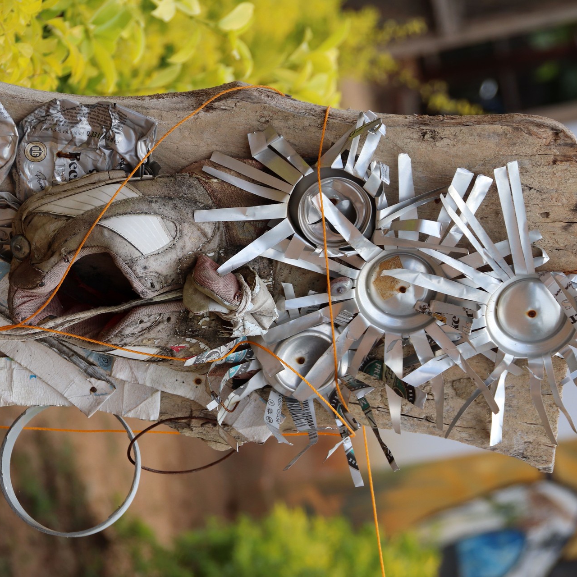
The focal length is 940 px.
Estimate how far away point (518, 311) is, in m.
0.636
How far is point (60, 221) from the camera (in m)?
0.634
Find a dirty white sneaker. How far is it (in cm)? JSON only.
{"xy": [131, 264], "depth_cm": 61.0}
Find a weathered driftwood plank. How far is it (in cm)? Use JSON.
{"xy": [304, 127], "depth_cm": 67.2}
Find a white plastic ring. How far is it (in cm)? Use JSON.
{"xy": [11, 490], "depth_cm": 68.4}
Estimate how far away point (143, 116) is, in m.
0.669
